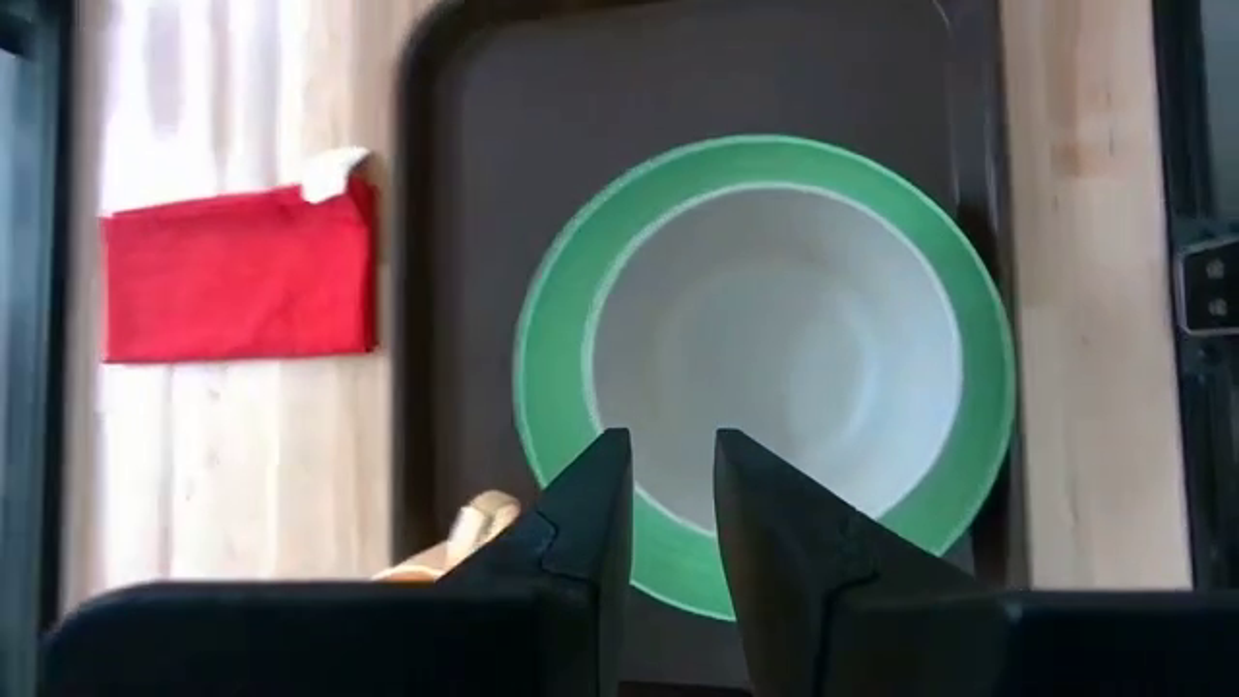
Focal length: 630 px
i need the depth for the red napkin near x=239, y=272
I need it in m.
0.434 m.
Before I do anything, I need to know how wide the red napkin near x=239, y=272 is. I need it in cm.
11.4 cm.
